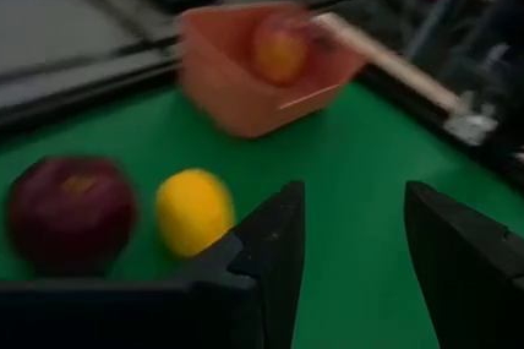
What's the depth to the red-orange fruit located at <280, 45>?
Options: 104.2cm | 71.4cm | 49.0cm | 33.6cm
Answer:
49.0cm
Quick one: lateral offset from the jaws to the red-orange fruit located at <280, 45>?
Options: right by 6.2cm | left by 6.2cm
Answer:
left by 6.2cm
